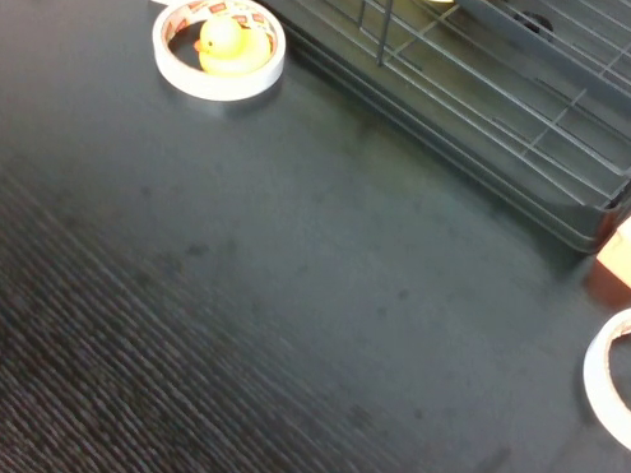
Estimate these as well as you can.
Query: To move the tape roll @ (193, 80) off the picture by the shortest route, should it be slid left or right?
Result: left
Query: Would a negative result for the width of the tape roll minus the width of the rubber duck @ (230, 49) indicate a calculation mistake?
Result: yes
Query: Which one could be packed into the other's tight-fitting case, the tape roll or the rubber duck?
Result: the rubber duck
